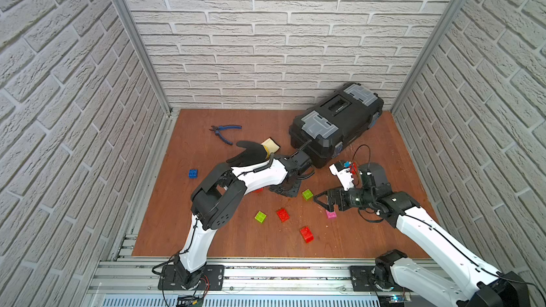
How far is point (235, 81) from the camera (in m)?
1.144
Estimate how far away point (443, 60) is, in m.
0.927
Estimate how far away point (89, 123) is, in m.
0.717
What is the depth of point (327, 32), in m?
0.954
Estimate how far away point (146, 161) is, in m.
1.080
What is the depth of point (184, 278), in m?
0.637
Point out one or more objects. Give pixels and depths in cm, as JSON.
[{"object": "black plastic toolbox", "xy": [317, 135], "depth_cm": 90.5}, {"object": "red lego brick", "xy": [307, 235], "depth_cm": 83.2}, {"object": "blue handled pliers", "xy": [217, 130], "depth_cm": 112.5}, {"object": "green lego brick", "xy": [260, 216], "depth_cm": 86.9}]
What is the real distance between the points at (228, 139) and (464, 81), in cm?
93.6
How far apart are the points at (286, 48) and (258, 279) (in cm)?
87.7
